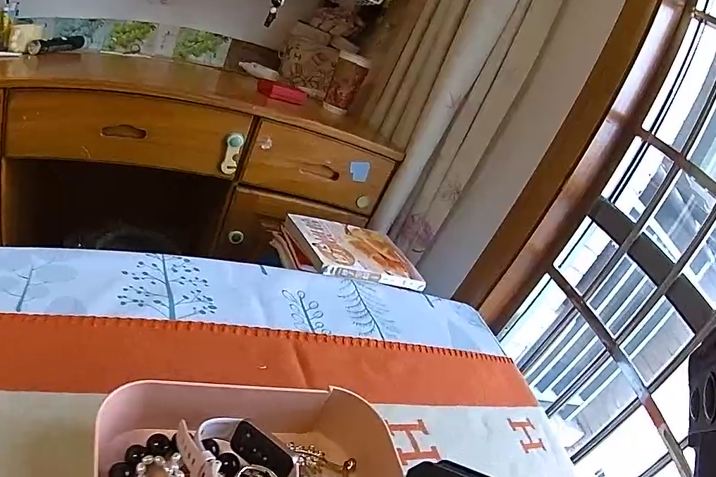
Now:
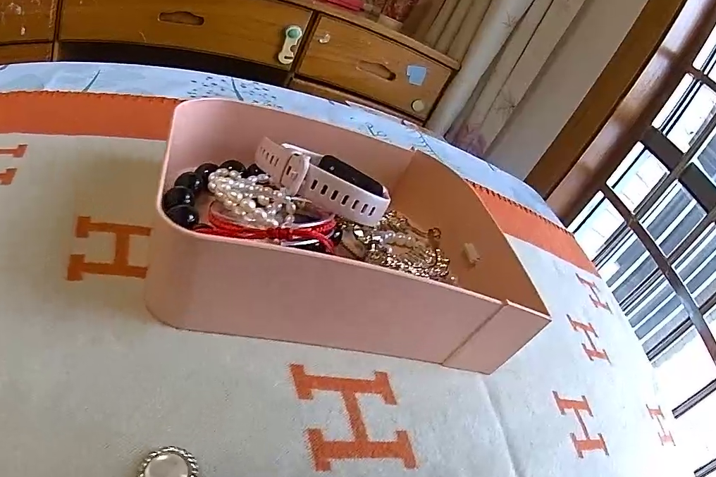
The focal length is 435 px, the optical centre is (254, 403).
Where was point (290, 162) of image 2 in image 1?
[204, 469]
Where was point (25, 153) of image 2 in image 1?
out of view
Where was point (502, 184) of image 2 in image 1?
[437, 325]
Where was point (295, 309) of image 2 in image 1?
out of view
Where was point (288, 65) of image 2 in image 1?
[231, 174]
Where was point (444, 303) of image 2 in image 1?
out of view
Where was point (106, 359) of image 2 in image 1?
out of view
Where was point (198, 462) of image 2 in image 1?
out of view
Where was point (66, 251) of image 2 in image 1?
out of view
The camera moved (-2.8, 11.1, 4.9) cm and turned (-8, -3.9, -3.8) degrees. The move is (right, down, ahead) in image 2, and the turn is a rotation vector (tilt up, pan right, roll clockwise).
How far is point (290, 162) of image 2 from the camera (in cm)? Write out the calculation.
Match in image 1: (204, 469)
Lens distortion: too large to triangulate
Depth by eye ≈ 17.5 cm
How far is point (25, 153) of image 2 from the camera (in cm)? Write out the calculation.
Match in image 1: out of view, so can't triangulate
Depth by eye ≈ 19.4 cm
